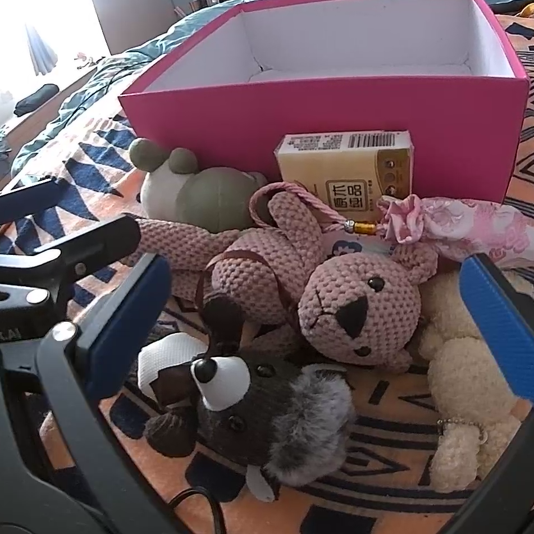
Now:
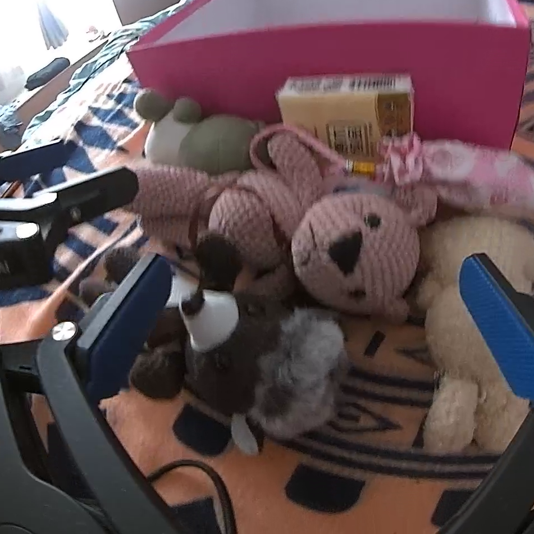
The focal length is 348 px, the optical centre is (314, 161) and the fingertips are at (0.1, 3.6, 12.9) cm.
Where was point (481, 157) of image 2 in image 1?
[480, 213]
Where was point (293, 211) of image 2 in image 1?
[296, 271]
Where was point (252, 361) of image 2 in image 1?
[266, 422]
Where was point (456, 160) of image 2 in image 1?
[455, 219]
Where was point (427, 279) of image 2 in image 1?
[429, 332]
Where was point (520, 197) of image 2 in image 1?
[517, 251]
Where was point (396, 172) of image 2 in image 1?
[398, 232]
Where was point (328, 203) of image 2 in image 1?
[332, 267]
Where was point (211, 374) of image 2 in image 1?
[226, 434]
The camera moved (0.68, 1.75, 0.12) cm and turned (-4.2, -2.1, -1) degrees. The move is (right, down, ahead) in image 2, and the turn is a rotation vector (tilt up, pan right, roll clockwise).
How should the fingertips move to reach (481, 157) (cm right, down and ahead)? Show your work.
Same point in image 1: (480, 213)
Lens distortion: too large to triangulate
Estimated depth: about 15.2 cm
Right of the camera: about 8.0 cm
Down from the camera: about -0.2 cm
Offset = (right, down, depth) - fingertips = (8.0, -0.2, 15.2) - (0.1, 3.6, 12.9) = (7.9, -3.8, 2.3) cm
Is that point where the fingertips would close? no
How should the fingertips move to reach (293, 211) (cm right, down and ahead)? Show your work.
Same point in image 1: (296, 271)
Lens distortion: too large to triangulate
Estimated depth: about 16.0 cm
Right of the camera = (x - centre x) * depth / focal length = (293 - 314) * 16.0 / 348 = -1.0 cm
Down from the camera = (y - centre y) * depth / focal length = (211 - 161) * 16.0 / 348 = 2.3 cm
Offset = (right, down, depth) - fingertips = (-1.0, 2.3, 16.0) - (0.1, 3.6, 12.9) = (-1.1, -1.3, 3.1) cm
Is that point where the fingertips would close? no
